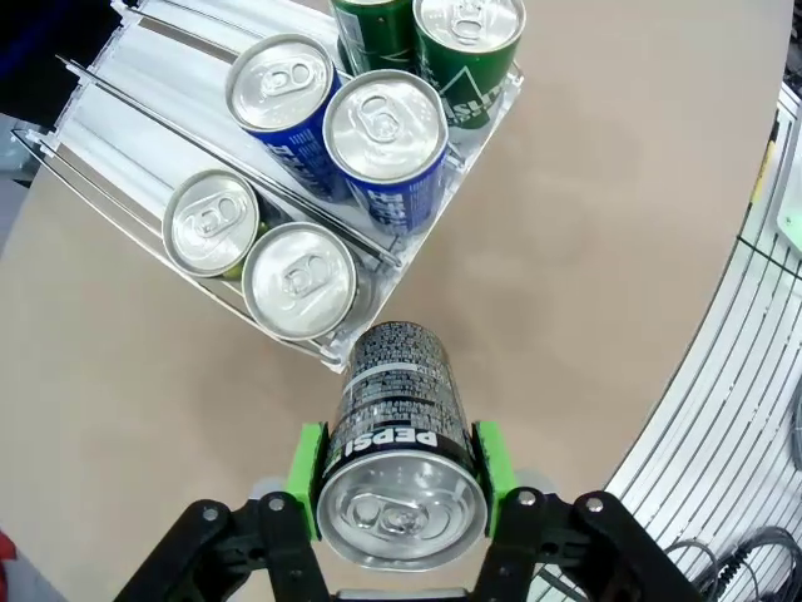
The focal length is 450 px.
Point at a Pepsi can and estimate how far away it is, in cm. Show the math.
Pixel: (385, 131)
Opposite edges: (346, 179), (446, 118)
Size in the image = √((446 - 346)² + (179 - 118)²) = 117 px
True size ≈ 4.9 cm
Depth = focal length × true size / size in the image = 450 × 4.9 / 117 = 18.8 cm
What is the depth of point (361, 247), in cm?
31.2
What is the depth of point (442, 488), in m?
0.112
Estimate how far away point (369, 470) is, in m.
0.111
